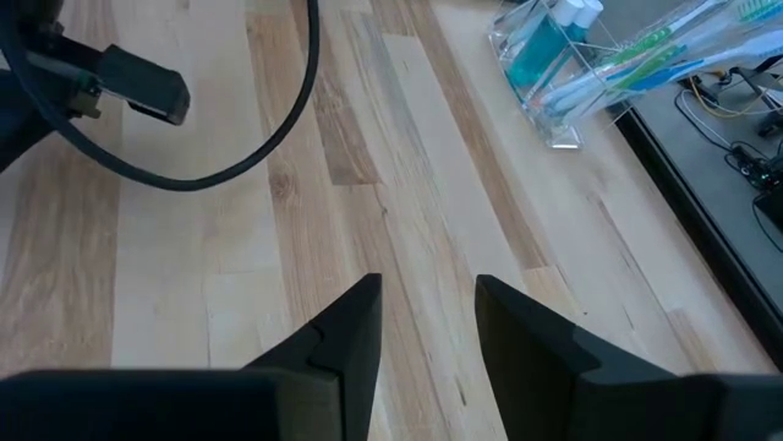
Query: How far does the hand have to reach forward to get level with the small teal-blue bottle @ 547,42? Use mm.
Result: Approximately 328mm.
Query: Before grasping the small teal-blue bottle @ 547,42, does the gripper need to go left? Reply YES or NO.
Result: NO
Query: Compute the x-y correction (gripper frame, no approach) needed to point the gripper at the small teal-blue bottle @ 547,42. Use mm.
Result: 140mm right, 84mm up.
